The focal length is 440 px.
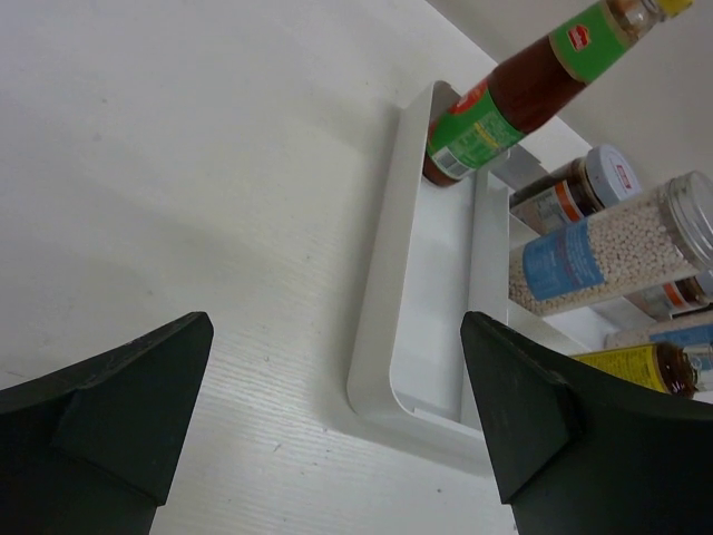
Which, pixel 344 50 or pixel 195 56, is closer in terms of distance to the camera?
pixel 195 56

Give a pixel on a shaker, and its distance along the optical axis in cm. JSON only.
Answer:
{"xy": [624, 245], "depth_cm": 26.3}

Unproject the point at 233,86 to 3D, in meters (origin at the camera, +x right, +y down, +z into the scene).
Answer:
(-0.076, -0.124, 0.285)

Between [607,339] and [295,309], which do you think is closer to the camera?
[295,309]

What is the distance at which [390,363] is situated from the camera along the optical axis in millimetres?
222

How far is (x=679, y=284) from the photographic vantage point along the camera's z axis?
1.329ft

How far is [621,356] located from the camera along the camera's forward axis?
27.4 centimetres

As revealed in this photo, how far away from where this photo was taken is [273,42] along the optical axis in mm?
319

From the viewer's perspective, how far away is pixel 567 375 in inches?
3.43

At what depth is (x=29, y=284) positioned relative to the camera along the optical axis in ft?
0.607

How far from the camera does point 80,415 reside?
0.261 feet

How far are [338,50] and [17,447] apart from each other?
36.5 cm

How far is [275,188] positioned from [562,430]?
22.9cm

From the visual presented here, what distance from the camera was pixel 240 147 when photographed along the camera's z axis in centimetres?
27.1

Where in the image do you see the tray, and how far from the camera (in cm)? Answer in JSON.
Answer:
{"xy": [384, 334], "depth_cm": 23.9}

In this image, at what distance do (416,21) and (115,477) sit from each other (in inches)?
19.05

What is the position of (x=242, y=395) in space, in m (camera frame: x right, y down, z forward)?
(-0.054, 0.061, 0.219)

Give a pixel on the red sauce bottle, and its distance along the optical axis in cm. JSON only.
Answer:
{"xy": [524, 89], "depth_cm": 28.1}

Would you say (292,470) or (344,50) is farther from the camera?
(344,50)

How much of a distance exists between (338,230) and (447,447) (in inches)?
6.17
